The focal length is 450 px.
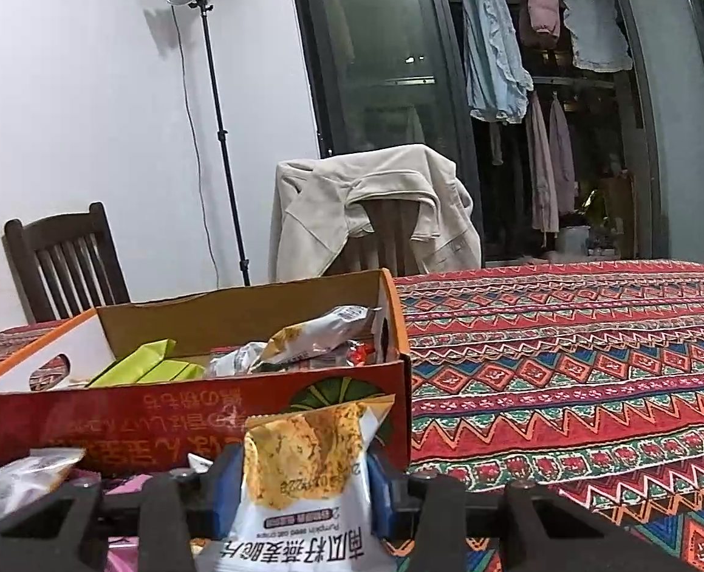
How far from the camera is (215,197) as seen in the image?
5.954ft

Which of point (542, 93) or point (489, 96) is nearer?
point (489, 96)

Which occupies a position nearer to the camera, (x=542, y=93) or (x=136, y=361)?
(x=136, y=361)

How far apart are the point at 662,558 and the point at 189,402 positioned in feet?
0.741

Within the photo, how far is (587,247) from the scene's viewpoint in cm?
341.8

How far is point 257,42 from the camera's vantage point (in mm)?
1752

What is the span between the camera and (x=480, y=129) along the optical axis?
2929 millimetres

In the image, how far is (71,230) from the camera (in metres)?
1.025

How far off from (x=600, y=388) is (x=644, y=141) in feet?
12.028

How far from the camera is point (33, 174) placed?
2.962 ft

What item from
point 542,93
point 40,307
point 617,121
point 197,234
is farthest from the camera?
point 617,121

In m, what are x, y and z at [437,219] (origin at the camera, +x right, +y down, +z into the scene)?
(0.225, -0.177, 1.163)

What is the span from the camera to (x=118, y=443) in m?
0.237

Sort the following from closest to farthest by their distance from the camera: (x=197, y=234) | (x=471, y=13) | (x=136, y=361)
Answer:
(x=136, y=361), (x=197, y=234), (x=471, y=13)

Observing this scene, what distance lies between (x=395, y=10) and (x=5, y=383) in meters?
2.168

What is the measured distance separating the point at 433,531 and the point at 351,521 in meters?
0.039

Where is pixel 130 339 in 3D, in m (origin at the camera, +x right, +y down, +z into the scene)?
(-0.246, 0.055, 0.459)

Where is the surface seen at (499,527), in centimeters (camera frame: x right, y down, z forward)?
(3.3, 5.0, 8.2)

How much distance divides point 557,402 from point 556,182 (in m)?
3.110

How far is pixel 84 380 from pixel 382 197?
3.020 feet

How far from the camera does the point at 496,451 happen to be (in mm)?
247

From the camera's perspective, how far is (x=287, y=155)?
1882mm

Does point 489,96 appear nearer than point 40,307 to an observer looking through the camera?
No
